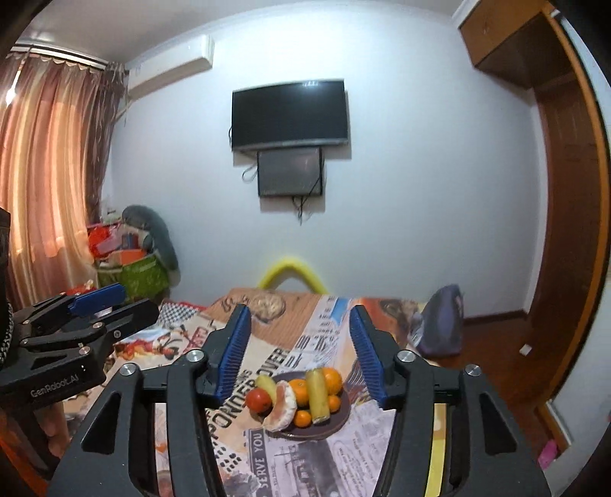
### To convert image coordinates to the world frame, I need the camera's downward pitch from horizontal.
Approximately 17°

